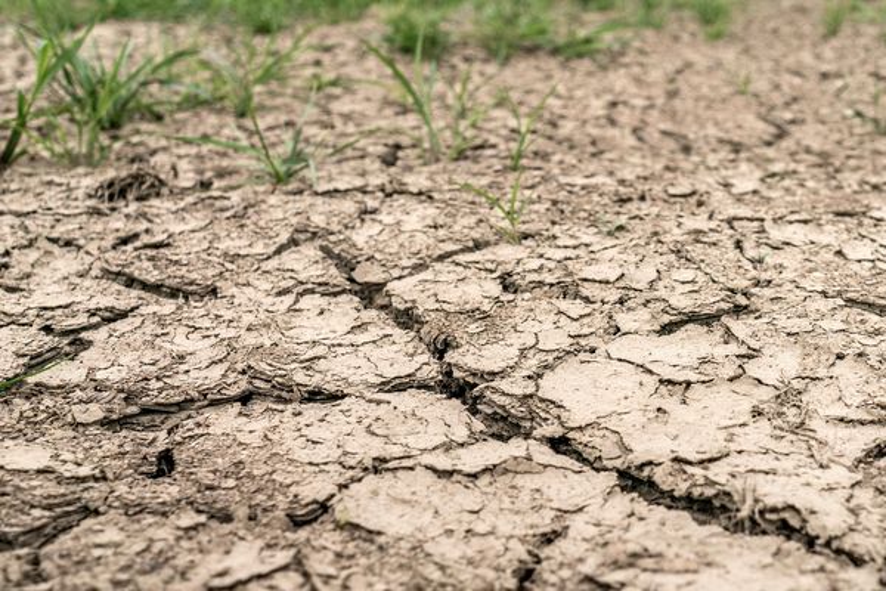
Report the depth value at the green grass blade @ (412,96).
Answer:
96.2 cm.
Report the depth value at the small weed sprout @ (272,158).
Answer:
97.4 cm.
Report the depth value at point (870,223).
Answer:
90.6 cm.
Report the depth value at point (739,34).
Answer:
126.2 cm.
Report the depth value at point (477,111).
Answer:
105.8 cm.
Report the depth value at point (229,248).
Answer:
89.0 cm.
